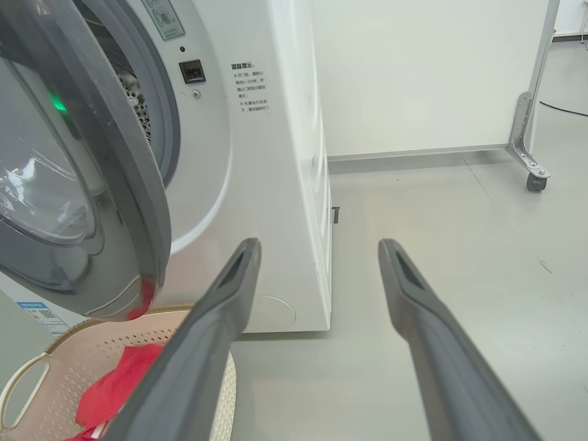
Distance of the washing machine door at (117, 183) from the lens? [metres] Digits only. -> 0.185
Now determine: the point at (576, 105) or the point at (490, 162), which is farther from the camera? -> point at (576, 105)
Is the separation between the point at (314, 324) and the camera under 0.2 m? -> no
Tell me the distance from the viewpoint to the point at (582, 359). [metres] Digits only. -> 0.422
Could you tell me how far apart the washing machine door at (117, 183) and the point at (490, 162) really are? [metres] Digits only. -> 1.054
